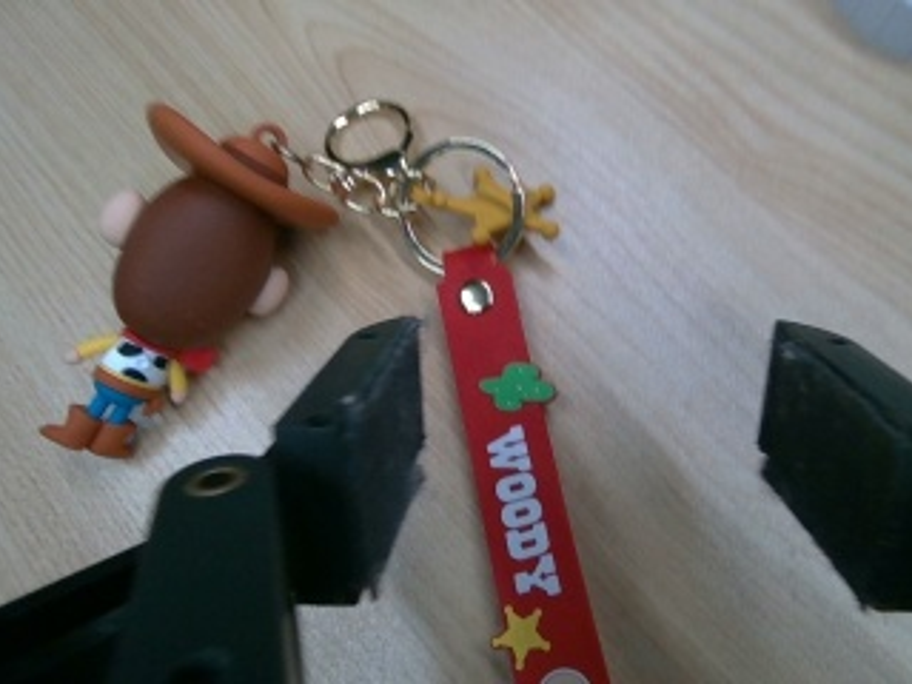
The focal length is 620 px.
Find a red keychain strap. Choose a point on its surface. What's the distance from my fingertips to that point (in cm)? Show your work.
Where the fingertips would meet: at (589, 377), depth ≈ 11.2 cm
Red keychain strap: at (551, 639), depth ≈ 11.1 cm
Ahead = object depth − fingertip depth = 11.1 − 11.2 = -0.1 cm
Right of the fingertips ≈ -0.7 cm
Down from the fingertips ≈ 4.7 cm
Total distance = √(ahead² + right² + down²) = √((-0.1)² + (-0.7)² + 4.7²) = 4.8 cm
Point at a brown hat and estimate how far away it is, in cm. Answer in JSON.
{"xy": [240, 163], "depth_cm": 12.3}
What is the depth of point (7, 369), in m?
0.140
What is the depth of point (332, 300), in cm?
14.3
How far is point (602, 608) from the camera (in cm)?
12.0
